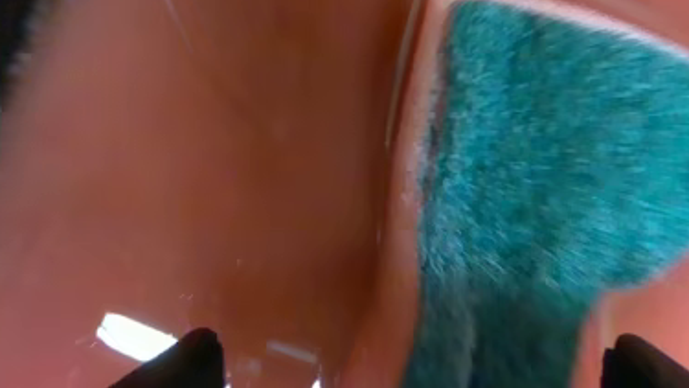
Question: How far away from the fingertips is the teal sponge @ x=561, y=188? Roughly is fine.
Answer: From the fingertips, the distance to the teal sponge @ x=561, y=188 comes to 4cm.

